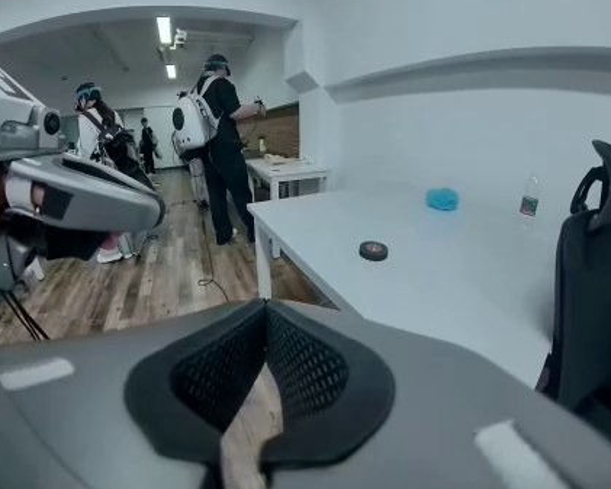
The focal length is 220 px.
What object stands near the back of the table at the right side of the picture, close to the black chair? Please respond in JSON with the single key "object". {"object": "plastic bottle"}
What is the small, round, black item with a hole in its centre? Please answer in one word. Tape
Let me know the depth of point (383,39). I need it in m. About 1.00 meters.
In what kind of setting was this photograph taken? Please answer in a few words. An indoor room with wood-look flooring
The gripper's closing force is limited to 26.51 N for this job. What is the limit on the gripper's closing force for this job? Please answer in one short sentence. The gripper's closing force is limited to 26.51 N.
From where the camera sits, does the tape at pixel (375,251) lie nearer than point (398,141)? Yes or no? Yes.
